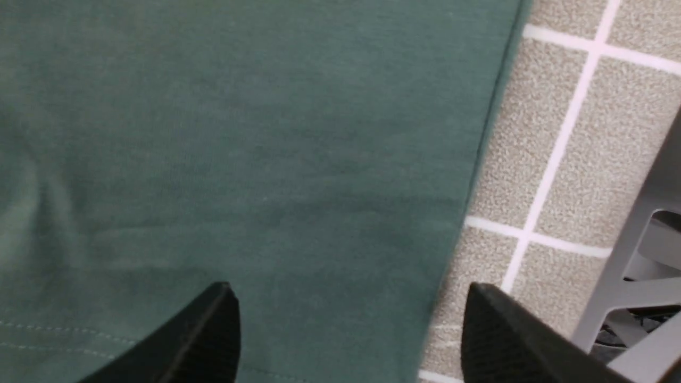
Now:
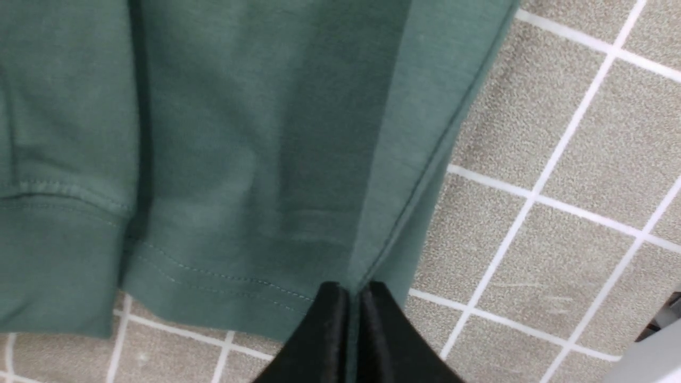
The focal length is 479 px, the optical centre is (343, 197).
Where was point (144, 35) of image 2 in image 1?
out of view
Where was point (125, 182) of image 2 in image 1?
out of view
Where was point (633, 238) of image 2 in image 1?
[515, 240]
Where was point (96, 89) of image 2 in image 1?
out of view
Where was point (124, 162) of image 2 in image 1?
out of view
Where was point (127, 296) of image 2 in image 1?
out of view
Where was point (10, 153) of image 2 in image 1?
out of view
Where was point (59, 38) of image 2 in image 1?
out of view
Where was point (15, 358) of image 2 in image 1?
out of view
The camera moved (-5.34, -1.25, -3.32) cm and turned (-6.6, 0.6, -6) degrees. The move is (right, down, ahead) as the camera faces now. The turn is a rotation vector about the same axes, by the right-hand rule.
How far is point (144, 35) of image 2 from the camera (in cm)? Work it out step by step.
Same point in image 1: out of view, so can't triangulate
Depth by eye: about 13.9 cm
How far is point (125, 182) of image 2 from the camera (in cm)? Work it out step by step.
Same point in image 1: out of view, so can't triangulate
Depth by eye: about 14.9 cm
